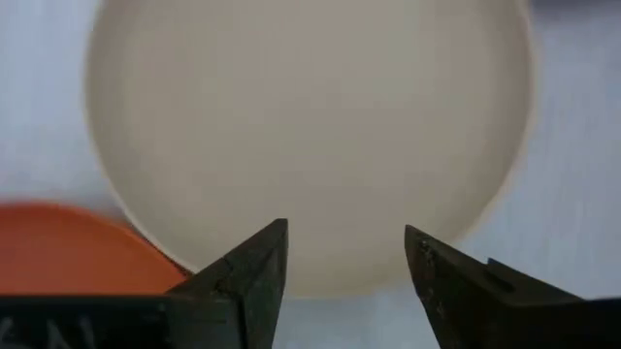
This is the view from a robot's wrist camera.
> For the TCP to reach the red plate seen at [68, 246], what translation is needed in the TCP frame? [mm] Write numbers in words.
left by one hundred fifty-one millimetres, down by forty-five millimetres, forward by fifty-seven millimetres
